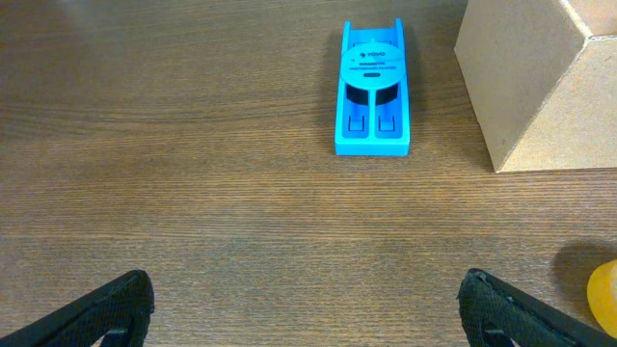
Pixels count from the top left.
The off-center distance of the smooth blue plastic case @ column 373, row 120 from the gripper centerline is 4.7 centimeters right.
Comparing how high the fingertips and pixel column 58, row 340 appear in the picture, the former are higher.
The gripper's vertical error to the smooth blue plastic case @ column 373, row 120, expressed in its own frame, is 0.8 centimeters up.
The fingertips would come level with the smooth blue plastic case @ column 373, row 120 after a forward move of 14.9 centimeters.
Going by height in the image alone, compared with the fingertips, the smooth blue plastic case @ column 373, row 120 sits higher.
